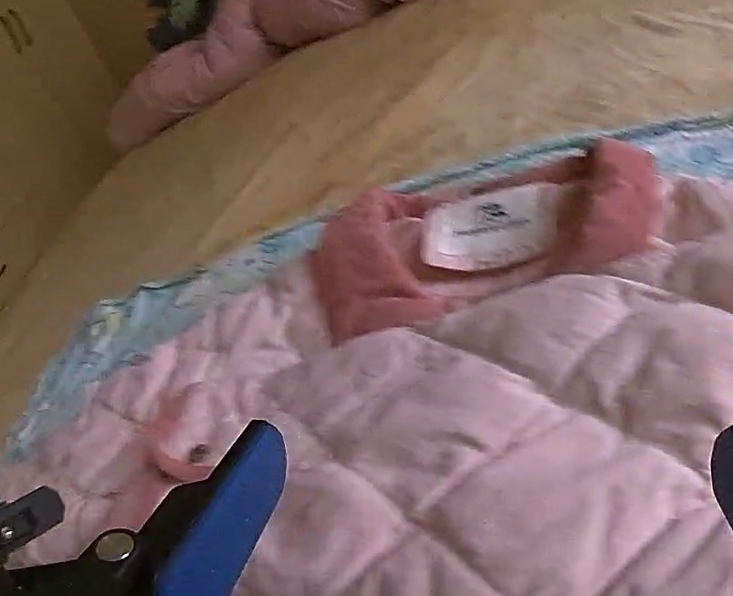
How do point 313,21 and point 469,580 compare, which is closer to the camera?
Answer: point 469,580
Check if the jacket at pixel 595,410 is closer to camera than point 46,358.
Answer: yes
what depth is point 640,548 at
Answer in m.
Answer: approx. 0.158 m
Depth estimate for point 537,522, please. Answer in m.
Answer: approx. 0.179 m
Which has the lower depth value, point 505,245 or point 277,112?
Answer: point 505,245
